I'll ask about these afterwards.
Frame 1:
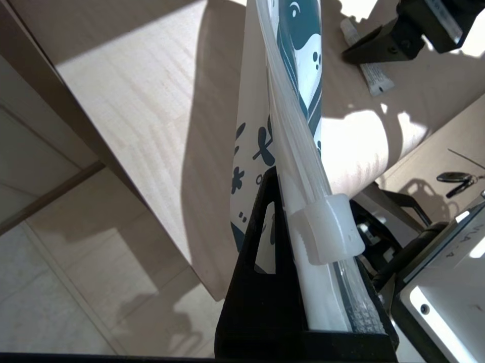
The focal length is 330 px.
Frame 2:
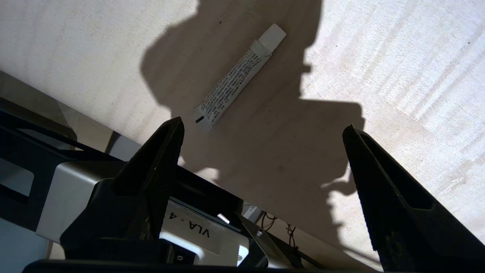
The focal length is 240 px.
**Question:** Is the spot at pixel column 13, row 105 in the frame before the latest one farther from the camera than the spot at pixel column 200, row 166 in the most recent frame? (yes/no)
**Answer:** yes

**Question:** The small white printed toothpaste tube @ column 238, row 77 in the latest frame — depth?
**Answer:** 13.7 centimeters

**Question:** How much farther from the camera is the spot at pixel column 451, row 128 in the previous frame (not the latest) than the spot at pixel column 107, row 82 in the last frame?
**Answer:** 107.2 centimeters

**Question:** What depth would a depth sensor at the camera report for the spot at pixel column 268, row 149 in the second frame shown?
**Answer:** 16.3 centimeters

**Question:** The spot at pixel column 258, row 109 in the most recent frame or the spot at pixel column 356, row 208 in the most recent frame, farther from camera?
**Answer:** the spot at pixel column 356, row 208 in the most recent frame

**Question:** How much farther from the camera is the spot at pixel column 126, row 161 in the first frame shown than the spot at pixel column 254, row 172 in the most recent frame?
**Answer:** 6.3 centimeters

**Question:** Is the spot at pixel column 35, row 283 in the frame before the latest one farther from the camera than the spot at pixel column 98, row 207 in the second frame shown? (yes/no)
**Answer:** yes

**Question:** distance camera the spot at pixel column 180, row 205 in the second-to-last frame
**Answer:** 23.6 centimeters

